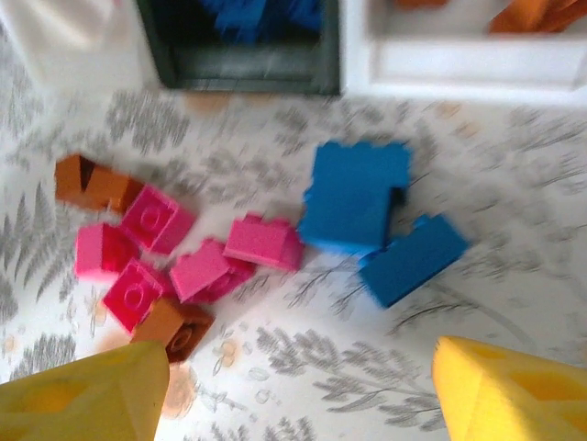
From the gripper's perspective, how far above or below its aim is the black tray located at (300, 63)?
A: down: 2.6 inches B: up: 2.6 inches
B
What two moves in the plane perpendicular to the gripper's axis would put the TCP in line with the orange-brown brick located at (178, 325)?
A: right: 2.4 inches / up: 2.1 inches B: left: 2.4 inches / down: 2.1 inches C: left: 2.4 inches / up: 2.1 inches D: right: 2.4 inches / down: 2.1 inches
B
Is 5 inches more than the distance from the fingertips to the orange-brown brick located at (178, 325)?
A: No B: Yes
B
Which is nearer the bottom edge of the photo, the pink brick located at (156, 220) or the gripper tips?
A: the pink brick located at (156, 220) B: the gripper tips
B
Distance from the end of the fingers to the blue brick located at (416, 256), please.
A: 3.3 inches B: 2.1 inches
A
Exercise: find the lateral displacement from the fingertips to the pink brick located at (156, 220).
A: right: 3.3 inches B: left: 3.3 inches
B
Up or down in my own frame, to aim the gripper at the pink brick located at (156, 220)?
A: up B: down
B
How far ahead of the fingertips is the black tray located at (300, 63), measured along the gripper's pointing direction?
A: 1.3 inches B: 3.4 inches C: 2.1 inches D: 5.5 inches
D
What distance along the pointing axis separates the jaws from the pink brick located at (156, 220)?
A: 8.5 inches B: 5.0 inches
B
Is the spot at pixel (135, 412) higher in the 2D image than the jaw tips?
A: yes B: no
B
